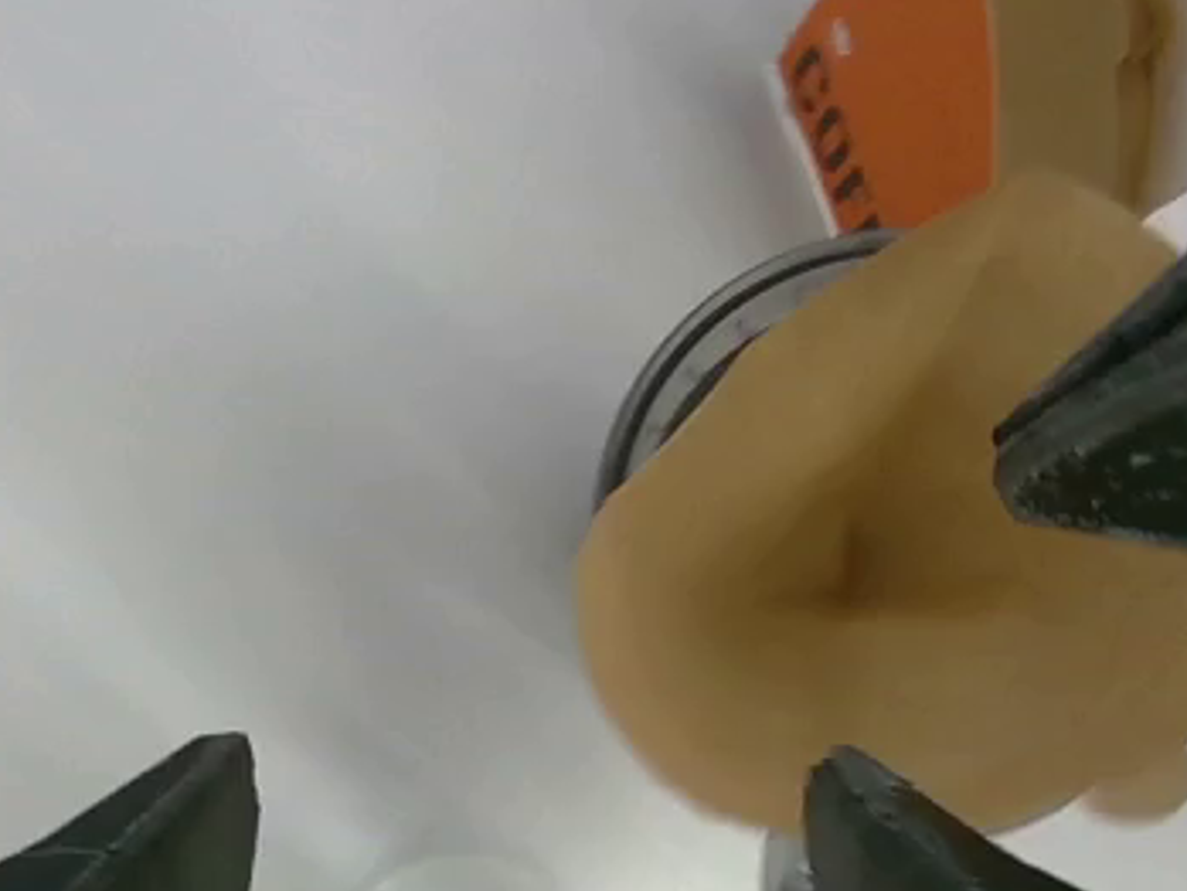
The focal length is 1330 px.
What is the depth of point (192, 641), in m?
0.44
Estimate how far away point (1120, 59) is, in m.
0.34
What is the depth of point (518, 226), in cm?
43.7
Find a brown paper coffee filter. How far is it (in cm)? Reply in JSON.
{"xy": [811, 583], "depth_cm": 26.2}
